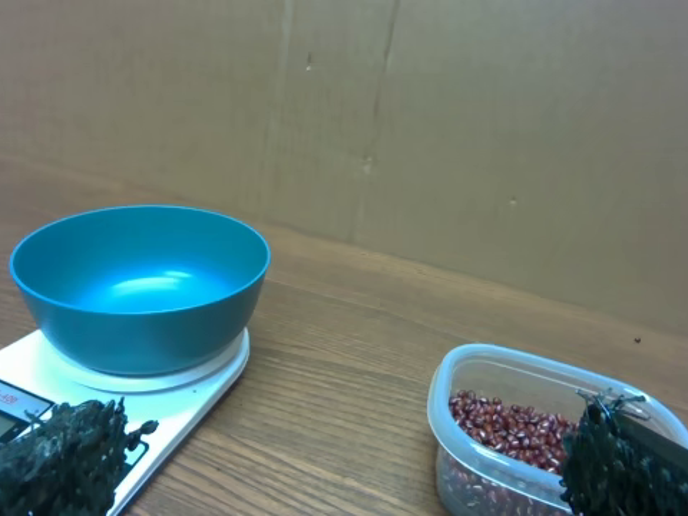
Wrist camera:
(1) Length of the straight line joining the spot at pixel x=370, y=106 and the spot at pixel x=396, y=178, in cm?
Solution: About 9.6 cm.
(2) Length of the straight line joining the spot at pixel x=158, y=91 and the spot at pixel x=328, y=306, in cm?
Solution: About 42.4 cm.
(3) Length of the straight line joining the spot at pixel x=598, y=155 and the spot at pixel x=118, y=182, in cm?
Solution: About 68.1 cm.
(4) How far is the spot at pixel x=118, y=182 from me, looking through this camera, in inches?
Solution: About 29.0 in.
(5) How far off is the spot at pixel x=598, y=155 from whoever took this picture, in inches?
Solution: About 20.6 in.
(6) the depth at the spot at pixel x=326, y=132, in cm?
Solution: About 61.7 cm.
